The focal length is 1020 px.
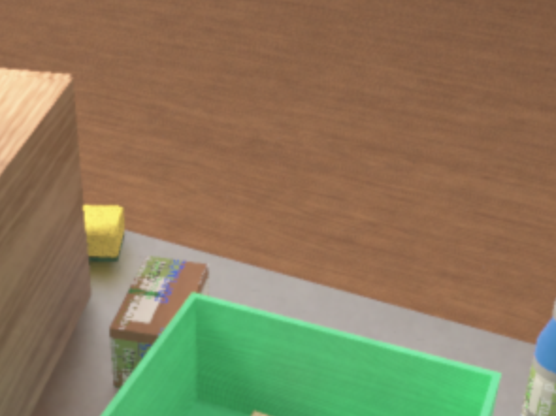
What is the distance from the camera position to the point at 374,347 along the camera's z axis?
827 millimetres

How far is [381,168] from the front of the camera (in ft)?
8.329

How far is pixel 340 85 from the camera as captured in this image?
115.21 inches

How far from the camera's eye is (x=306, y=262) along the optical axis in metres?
2.192

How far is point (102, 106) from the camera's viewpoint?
2785mm

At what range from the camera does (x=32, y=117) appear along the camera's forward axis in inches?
33.88
